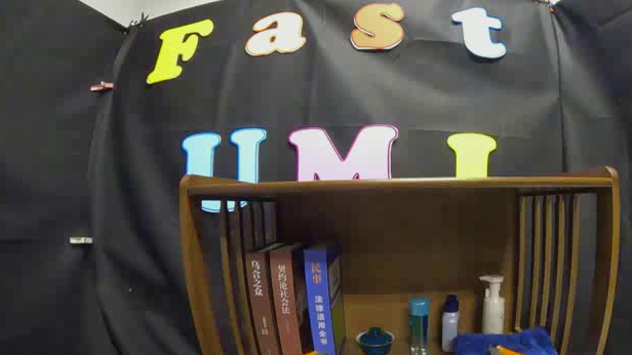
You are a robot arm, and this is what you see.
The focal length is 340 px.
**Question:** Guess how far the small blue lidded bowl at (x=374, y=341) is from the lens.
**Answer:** 55.7 cm

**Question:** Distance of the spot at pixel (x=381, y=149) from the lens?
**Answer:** 105.2 cm

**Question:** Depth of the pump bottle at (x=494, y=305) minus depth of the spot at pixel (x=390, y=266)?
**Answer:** -14.3 cm

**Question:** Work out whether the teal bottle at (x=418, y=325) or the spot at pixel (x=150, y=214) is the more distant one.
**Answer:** the spot at pixel (x=150, y=214)

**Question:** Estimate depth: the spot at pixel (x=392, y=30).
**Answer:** 114.4 cm

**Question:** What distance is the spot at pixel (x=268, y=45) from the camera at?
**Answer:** 121.2 cm

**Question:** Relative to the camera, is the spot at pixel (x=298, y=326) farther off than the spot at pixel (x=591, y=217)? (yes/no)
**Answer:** no

